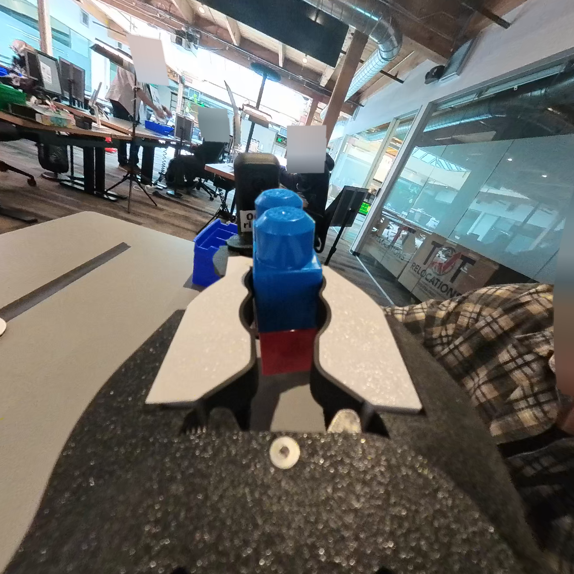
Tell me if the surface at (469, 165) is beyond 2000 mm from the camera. yes
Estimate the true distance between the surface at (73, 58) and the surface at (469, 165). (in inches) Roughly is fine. 296 in
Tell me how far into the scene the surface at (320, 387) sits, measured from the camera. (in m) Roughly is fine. 0.07 m
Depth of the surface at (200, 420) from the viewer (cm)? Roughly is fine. 6 cm
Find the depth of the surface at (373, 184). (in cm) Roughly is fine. 480 cm
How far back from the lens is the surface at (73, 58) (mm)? 4929 mm
